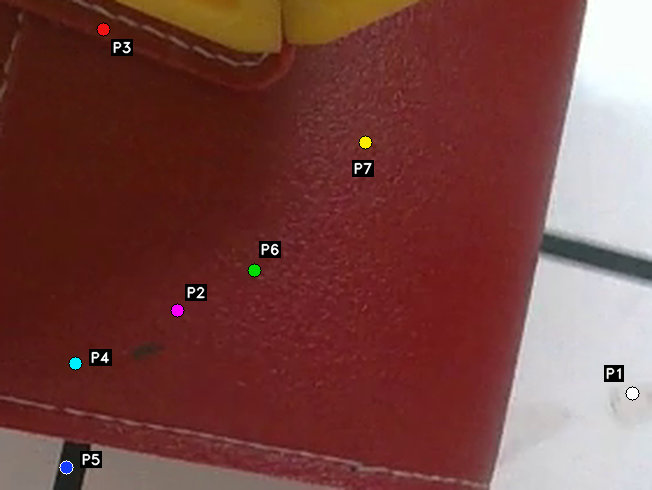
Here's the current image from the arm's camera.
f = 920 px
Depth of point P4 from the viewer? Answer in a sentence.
Measured from the camera, point P4 is 9.4 cm away.
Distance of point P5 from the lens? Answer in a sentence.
Seen from the camera, point P5 lies at a depth of 12.9 cm.
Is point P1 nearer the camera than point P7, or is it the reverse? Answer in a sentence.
Looking at point P1 and point P7, the camera sits closer to point P7.
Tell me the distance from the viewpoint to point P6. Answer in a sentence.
The z-distance from the camera to point P6 is 10.2 cm.
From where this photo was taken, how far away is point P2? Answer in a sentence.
Point P2 sits 9.9 cm from the camera.
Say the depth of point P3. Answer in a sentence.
The distance between the lens and point P3 is 9.5 cm.
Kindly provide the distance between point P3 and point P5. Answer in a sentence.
From point P3 to point P5 it is 6.5 cm.
